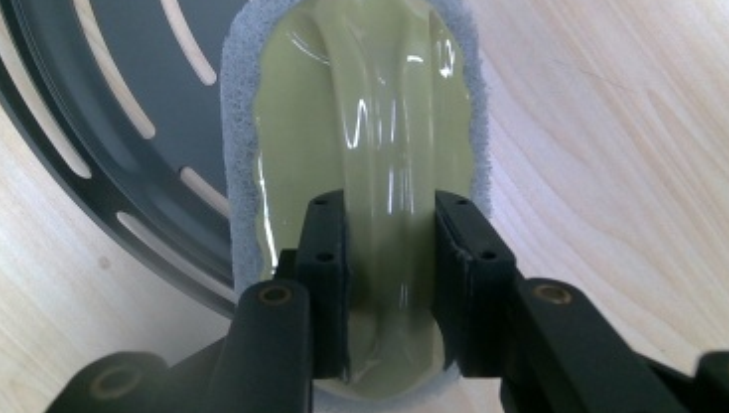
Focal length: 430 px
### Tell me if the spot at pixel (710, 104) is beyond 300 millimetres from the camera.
No

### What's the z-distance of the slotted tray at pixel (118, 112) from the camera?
207 millimetres or so.

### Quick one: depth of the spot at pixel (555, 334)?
The camera is 63 millimetres from the spot at pixel (555, 334).

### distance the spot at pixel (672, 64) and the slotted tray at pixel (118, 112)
It's about 280 millimetres.

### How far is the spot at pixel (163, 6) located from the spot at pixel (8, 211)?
Roughly 129 millimetres.

